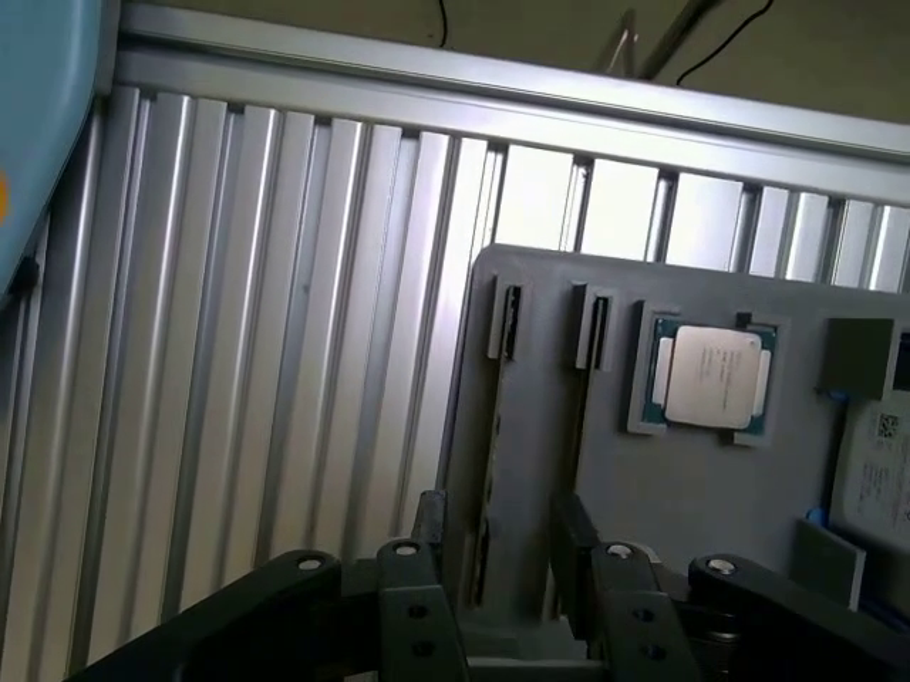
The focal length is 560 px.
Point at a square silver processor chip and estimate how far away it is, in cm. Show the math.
Position in the image: (715, 365)
Edges: (706, 425), (721, 328)
Span in pixels = sqrt((721 - 706)**2 + (425 - 328)**2) = 98 px
Actual span ~ 4.2 cm
Distance = focal length * actual span / span in pixels = 560 * 4.2 / 98 = 24.0 cm
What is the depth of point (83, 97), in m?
0.212
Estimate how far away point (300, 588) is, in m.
0.093
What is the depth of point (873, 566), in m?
0.221
